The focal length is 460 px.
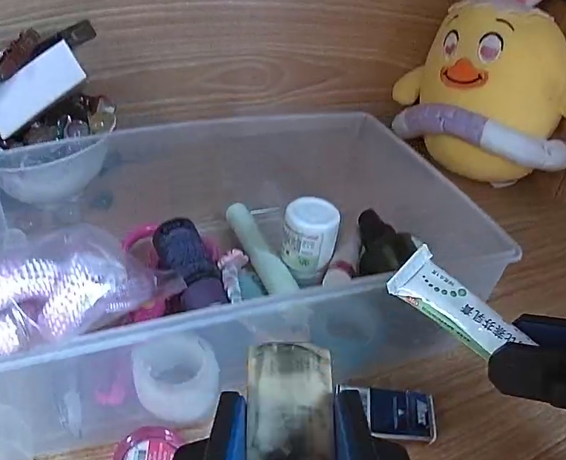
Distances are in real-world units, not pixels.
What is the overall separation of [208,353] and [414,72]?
1.264 ft

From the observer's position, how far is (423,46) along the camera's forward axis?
44.2 centimetres

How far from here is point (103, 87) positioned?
35.2cm

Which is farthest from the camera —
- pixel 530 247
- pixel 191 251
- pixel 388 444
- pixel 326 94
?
pixel 326 94

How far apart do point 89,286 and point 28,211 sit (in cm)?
17.3

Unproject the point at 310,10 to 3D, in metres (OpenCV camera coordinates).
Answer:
(0.024, -0.201, 0.382)

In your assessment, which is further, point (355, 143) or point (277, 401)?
point (355, 143)

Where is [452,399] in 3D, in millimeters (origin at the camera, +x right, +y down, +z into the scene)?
(88, 86, 213)

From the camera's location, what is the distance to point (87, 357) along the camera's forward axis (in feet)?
0.44

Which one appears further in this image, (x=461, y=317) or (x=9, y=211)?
(x=9, y=211)

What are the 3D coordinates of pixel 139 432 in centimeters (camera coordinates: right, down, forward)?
(-6.2, 8.4, 17.3)

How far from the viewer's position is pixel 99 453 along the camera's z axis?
172 mm

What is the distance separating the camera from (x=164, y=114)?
38.7 cm

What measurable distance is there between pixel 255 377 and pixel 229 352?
42mm

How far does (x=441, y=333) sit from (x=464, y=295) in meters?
0.08

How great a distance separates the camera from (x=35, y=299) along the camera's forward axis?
0.383ft

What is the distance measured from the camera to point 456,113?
1.119 feet

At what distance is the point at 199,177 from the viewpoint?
0.959 ft

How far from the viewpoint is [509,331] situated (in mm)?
142

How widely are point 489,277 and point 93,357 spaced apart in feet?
0.57

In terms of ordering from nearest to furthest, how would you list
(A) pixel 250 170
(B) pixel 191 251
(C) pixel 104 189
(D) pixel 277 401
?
(D) pixel 277 401 → (B) pixel 191 251 → (C) pixel 104 189 → (A) pixel 250 170

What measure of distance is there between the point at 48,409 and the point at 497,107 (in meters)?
0.36

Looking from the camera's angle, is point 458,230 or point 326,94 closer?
point 458,230
